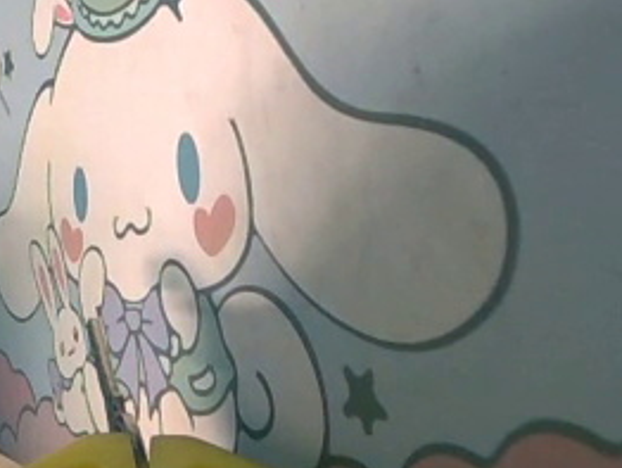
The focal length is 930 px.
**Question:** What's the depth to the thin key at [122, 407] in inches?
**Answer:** About 4.9 inches

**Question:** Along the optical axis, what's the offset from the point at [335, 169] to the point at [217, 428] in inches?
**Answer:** About 0.8 inches

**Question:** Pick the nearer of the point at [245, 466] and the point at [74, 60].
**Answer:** The point at [245, 466]

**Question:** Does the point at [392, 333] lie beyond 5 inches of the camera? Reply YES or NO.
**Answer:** NO

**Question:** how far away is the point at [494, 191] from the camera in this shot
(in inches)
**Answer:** About 2.7 inches

